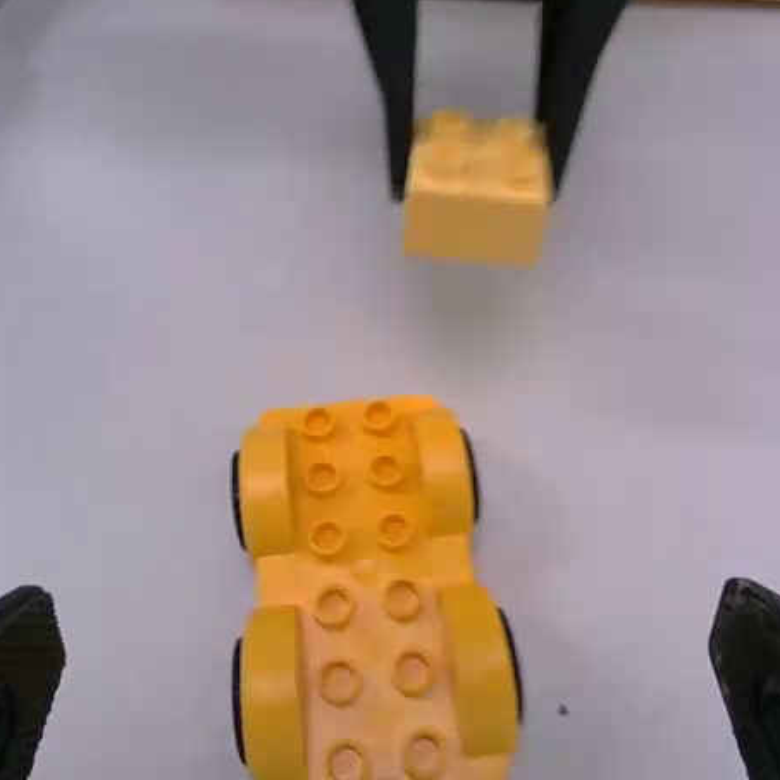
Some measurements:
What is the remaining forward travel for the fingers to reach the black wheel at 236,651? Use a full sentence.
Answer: The along-axis distance from the fingertips to the black wheel at 236,651 works out to 3.7 centimetres.
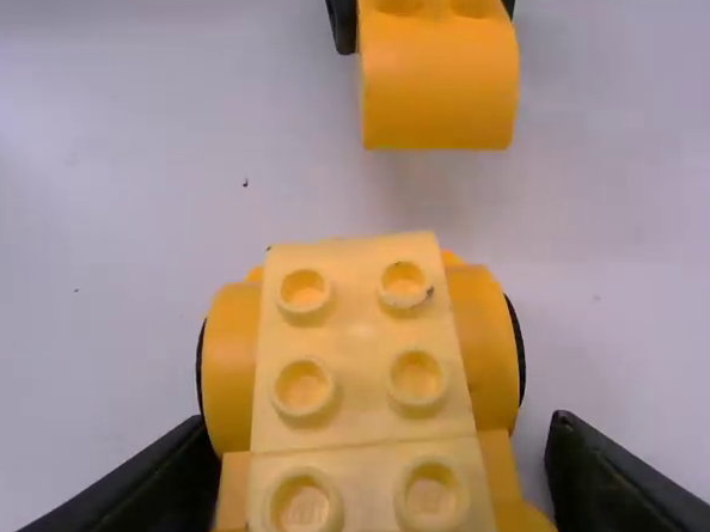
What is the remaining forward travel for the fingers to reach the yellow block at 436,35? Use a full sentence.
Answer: The along-axis distance from the fingertips to the yellow block at 436,35 works out to 3.3 centimetres.
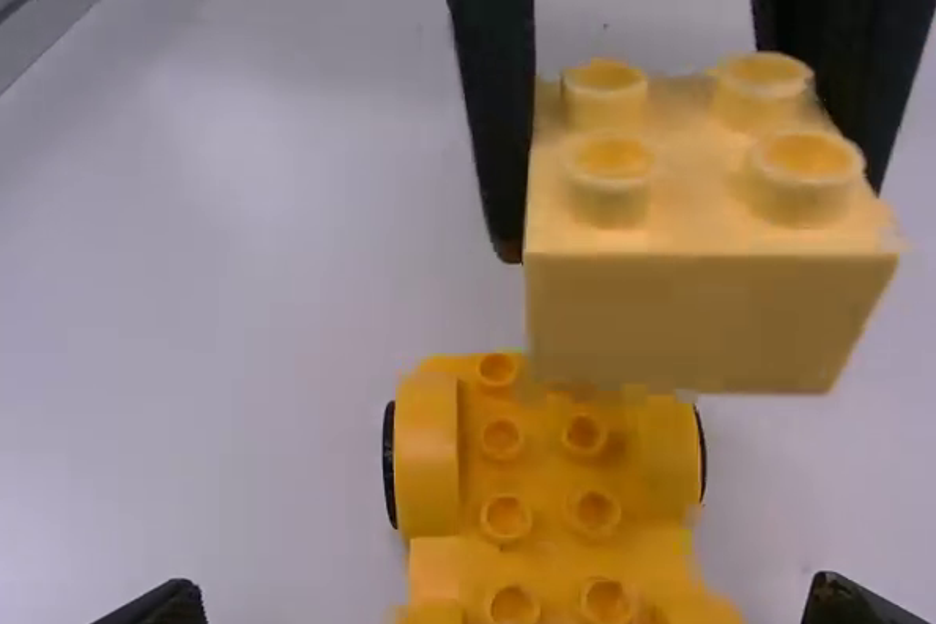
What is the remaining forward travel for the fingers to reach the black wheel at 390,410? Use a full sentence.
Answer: The along-axis distance from the fingertips to the black wheel at 390,410 works out to 3.5 centimetres.
